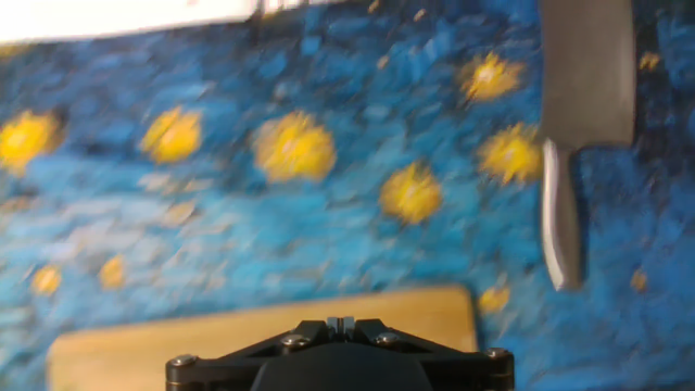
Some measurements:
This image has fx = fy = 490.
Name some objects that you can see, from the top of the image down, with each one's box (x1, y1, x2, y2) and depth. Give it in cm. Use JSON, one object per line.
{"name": "metal cleaver knife", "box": [539, 0, 636, 290], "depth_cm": 42.3}
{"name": "wooden cutting board", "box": [47, 287, 478, 391], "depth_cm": 39.0}

